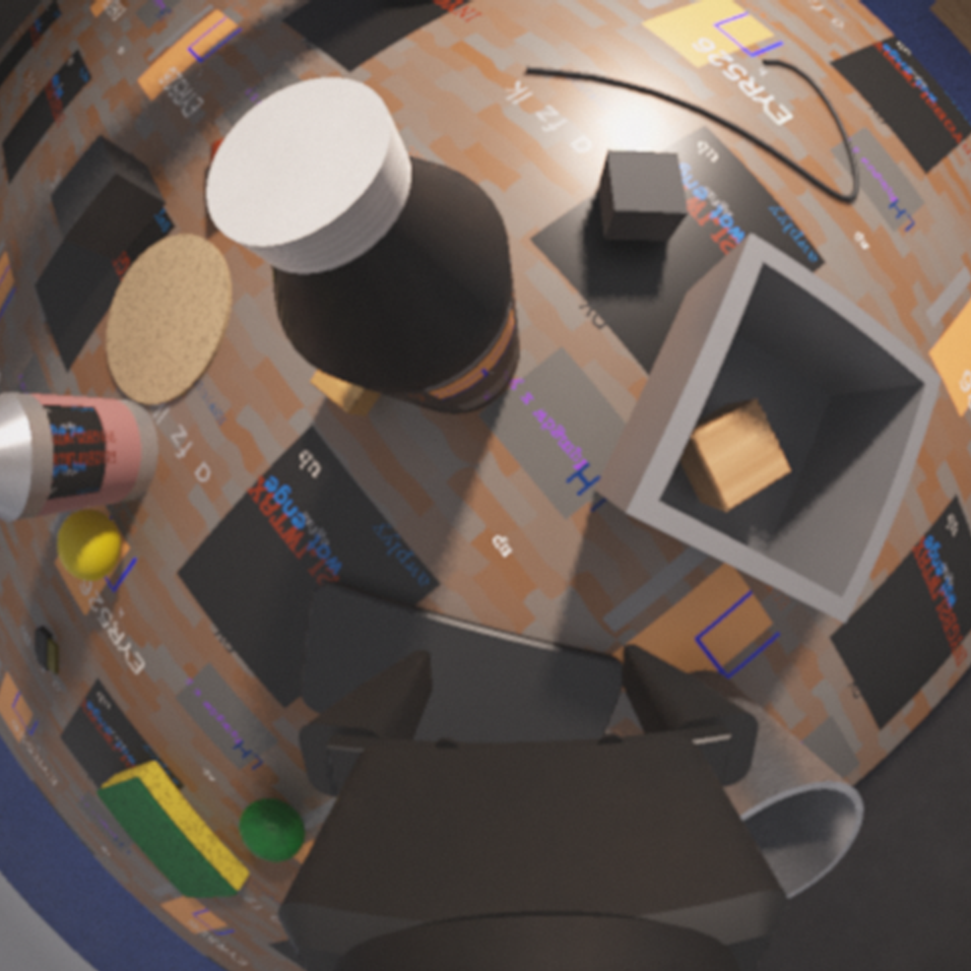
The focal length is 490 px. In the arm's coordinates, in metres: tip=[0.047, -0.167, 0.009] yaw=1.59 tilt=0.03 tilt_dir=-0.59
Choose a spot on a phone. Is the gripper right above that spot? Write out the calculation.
Phone: at (466, 667)
Spot straight below the gripper: (527, 600)
Offset right in the image: about -0.031 m
Offset up in the image: about -0.031 m
Image right, in the arm's axes = (cos(yaw), sin(yaw)) = (cos(1.59), sin(1.59)) = (-0.019, 1.000)
Image up, in the arm's axes = (-sin(yaw), cos(yaw)) = (-1.000, -0.019)
Move = offset right * image right + offset up * image up = -0.031 * (-0.019, 1.000) + (-0.031) * (-1.000, -0.019) = (0.032, -0.030) m
Target = tip + move = (0.047, -0.167) + (0.032, -0.030) = (0.079, -0.197) m
Distance to move = sqrt(0.032^2 + (-0.030)^2) = 0.044 m
Lined up (within 0.02 m)? 0.044 >= 0.02, so no
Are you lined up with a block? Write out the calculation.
Block: at (732, 456)
Spot straight below the gripper: (527, 600)
Offset right in the image: about 0.083 m
Offset up in the image: about 0.067 m
Image right, in the arm's axes = (cos(yaw), sin(yaw)) = (cos(1.59), sin(1.59)) = (-0.019, 1.000)
Image up, in the arm's axes = (-sin(yaw), cos(yaw)) = (-1.000, -0.019)
Move = offset right * image right + offset up * image up = 0.083 * (-0.019, 1.000) + 0.067 * (-1.000, -0.019) = (-0.069, 0.082) m
Target = tip + move = (0.047, -0.167) + (-0.069, 0.082) = (-0.022, -0.085) m
Distance to move = sqrt((-0.069)^2 + 0.082^2) = 0.107 m
Lined up (within 0.02 m)? 0.107 >= 0.02, so no
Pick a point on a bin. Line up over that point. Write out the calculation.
Bin: at (817, 413)
Spot straight below the gripper: (527, 600)
Offset right in the image: about 0.149 m
Offset up in the image: about 0.087 m
Image right, in the arm's axes = (cos(yaw), sin(yaw)) = (cos(1.59), sin(1.59)) = (-0.019, 1.000)
Image up, in the arm's axes = (-sin(yaw), cos(yaw)) = (-1.000, -0.019)
Move = offset right * image right + offset up * image up = 0.149 * (-0.019, 1.000) + 0.087 * (-1.000, -0.019) = (-0.090, 0.147) m
Target = tip + move = (0.047, -0.167) + (-0.090, 0.147) = (-0.043, -0.020) m
Distance to move = sqrt((-0.090)^2 + 0.147^2) = 0.172 m
Lined up before moving (within 0.02 m)? 0.172 >= 0.02, so no
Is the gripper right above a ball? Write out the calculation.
Ball: at (273, 829)
Spot straight below the gripper: (527, 600)
Offset right in the image: about -0.150 m
Offset up in the image: about -0.139 m
Image right, in the arm's axes = (cos(yaw), sin(yaw)) = (cos(1.59), sin(1.59)) = (-0.019, 1.000)
Image up, in the arm's axes = (-sin(yaw), cos(yaw)) = (-1.000, -0.019)
Move = offset right * image right + offset up * image up = -0.150 * (-0.019, 1.000) + (-0.139) * (-1.000, -0.019) = (0.142, -0.147) m
Target = tip + move = (0.047, -0.167) + (0.142, -0.147) = (0.189, -0.314) m
Distance to move = sqrt(0.142^2 + (-0.147)^2) = 0.204 m
Lined up (within 0.02 m)? 0.204 >= 0.02, so no
